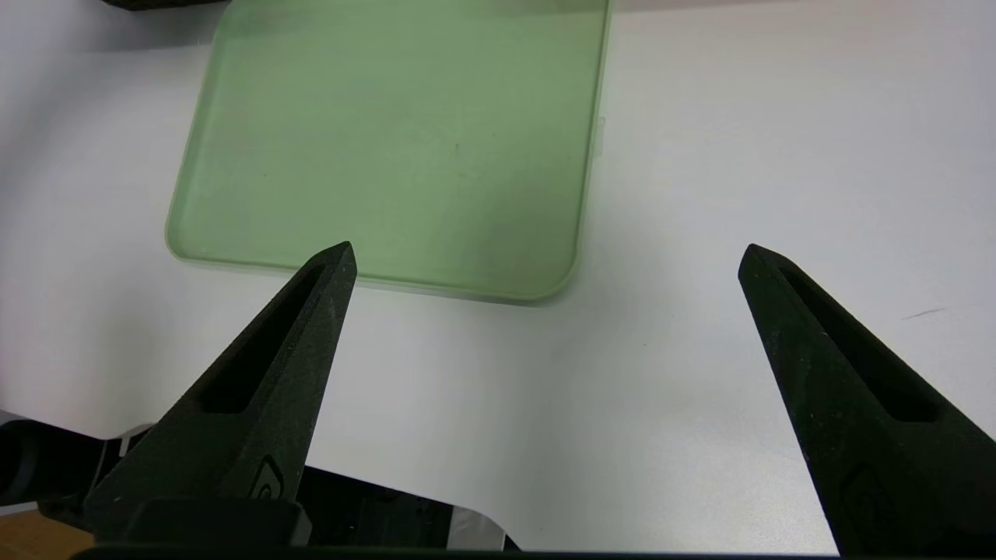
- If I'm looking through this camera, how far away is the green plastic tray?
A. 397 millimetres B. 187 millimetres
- A.
